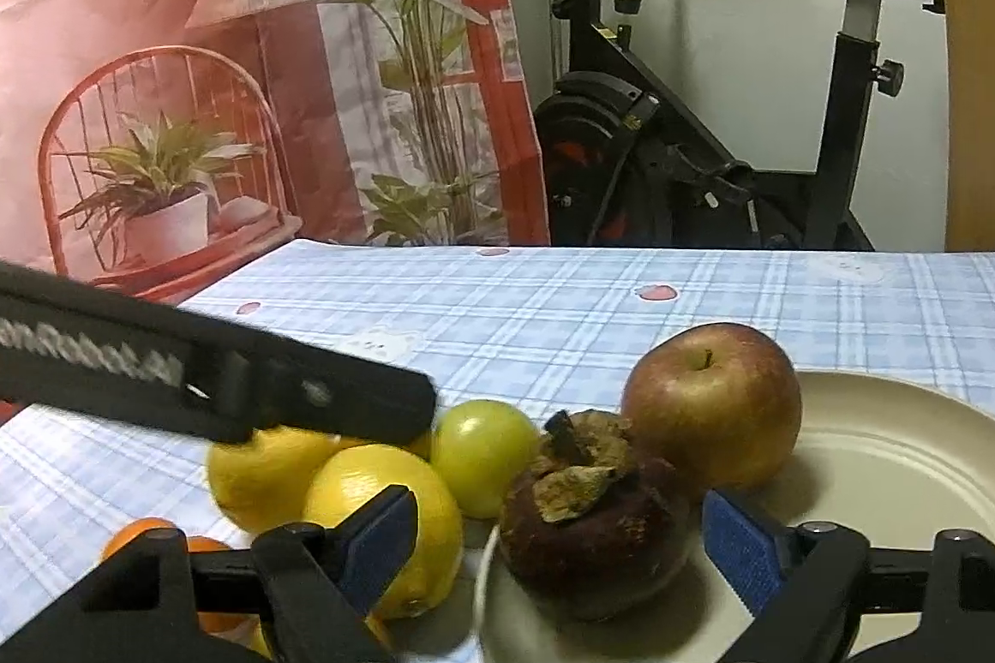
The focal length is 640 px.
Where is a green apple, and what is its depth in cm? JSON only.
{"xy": [486, 439], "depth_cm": 22.7}
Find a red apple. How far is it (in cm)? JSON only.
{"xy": [715, 401], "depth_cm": 19.8}
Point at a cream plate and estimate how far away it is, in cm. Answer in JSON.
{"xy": [901, 462], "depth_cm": 21.5}
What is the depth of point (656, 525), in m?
0.167
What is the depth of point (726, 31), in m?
1.210
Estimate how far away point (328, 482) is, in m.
0.199
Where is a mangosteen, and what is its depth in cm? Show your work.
Pixel: (596, 524)
Edge pixels: (524, 588), (655, 454)
Span in pixels = sqrt((655 - 524)^2 + (588 - 454)^2) = 187 px
True span ≈ 5.2 cm
Distance = focal length * true span / span in pixels = 640 * 5.2 / 187 = 17.8 cm
